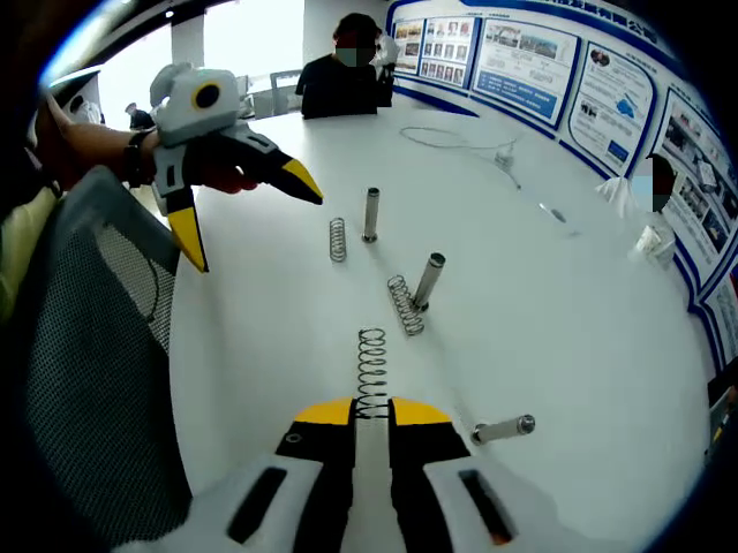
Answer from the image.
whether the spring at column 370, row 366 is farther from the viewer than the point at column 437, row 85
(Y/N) N
